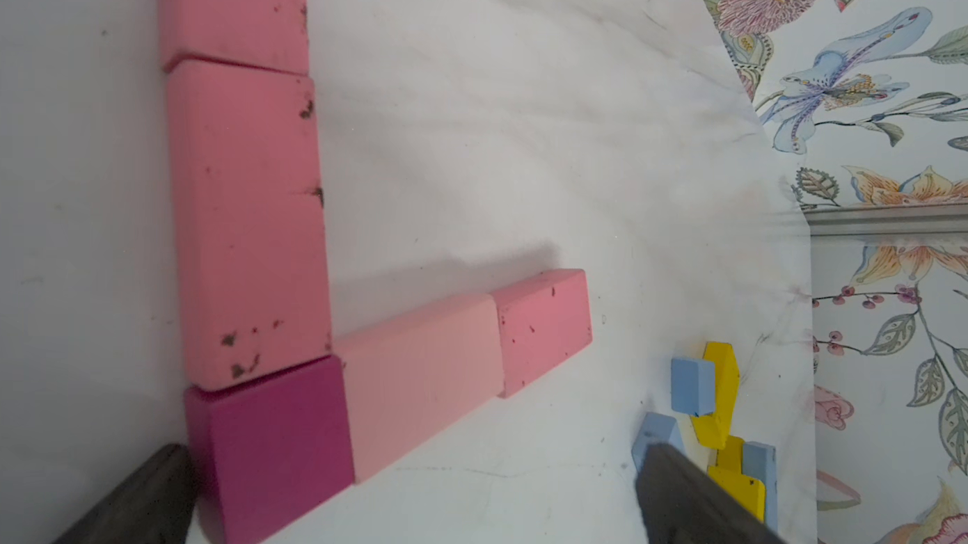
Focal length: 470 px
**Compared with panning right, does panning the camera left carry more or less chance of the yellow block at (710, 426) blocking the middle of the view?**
less

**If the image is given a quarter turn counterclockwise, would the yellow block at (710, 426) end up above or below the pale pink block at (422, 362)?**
above

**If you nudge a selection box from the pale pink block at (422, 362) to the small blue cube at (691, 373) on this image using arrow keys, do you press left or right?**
right

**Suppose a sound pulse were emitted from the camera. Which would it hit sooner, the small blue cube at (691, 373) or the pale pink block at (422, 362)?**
the pale pink block

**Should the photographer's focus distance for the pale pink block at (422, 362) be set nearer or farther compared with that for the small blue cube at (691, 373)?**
nearer

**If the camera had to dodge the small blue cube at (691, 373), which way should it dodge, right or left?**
left

